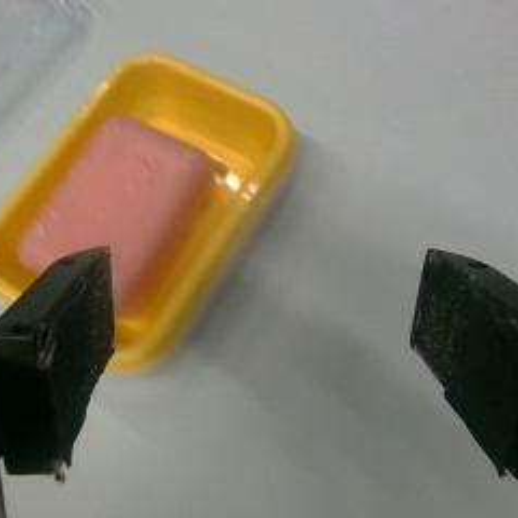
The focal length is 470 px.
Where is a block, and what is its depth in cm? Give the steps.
Pixel: (117, 212)
Edge pixels: (64, 176), (167, 245)
Span in the image = √((167 − 64)² + (245 − 176)²) = 124 px
True span ≈ 5.2 cm
Distance = focal length × true span / span in the image = 470 × 5.2 / 124 = 19.7 cm
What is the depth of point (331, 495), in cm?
18.1
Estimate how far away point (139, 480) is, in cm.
19.0
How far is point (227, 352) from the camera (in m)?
0.202
